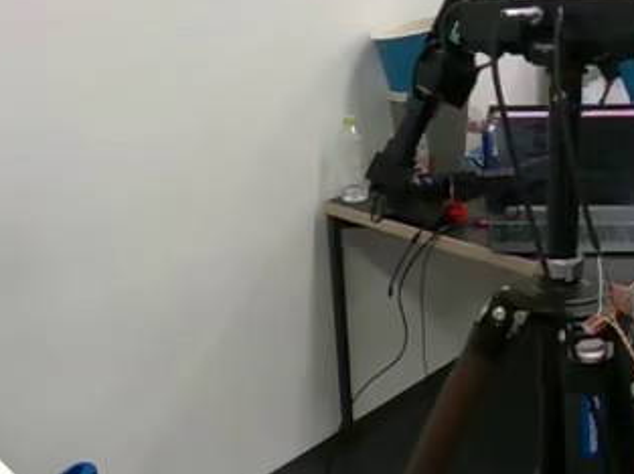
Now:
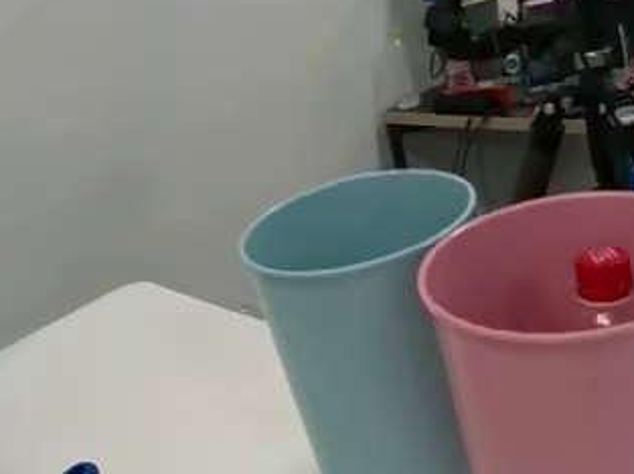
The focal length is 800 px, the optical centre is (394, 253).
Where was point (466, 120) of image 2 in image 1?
[415, 232]
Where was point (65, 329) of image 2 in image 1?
out of view
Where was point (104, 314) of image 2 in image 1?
out of view
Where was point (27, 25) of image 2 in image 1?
out of view
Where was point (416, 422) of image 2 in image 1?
out of view
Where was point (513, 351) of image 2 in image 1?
out of view
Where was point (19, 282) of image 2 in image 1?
out of view
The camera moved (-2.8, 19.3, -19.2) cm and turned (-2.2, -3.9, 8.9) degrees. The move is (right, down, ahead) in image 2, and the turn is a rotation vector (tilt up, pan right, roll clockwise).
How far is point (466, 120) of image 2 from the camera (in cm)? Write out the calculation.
Same point in image 1: (415, 232)
Lens distortion: small
Corrected for the turn = (415, 232) rotated by (2.2, 3.9, -8.9) degrees = (464, 194)
Parallax in y = 194 - 120 = 74 px
Pixels from centre = 194 - 253 = -59 px
Depth = (focal length · move down - pixels from centre · move ahead) / parallax = (800 · 19.3 - (-59) · (-19.2)) / 74 = (15440 - 1132.8) / 74 = 14307.2 / 74 = 193.3 cm
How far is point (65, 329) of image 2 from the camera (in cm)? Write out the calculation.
Same point in image 1: out of view, so can't triangulate
Depth ≈ 100.8 cm
